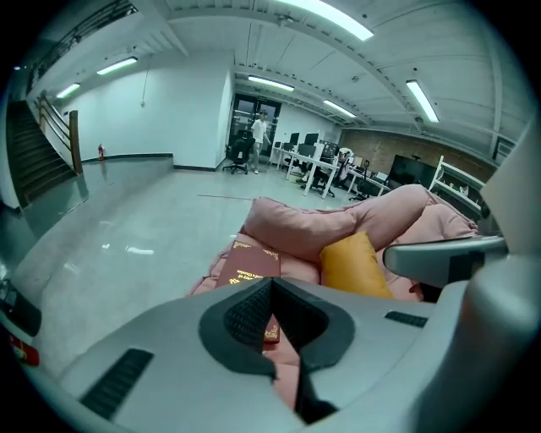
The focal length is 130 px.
Relative to the book located at (249, 260), the person located at (259, 131) is further back by 2.63 meters.
The photo places point (230, 221) at a depth of 1.32 meters.
The camera sees point (320, 204) at a depth of 2.39 meters.
From where the picture was taken, point (256, 101) is about 3.85 meters away.
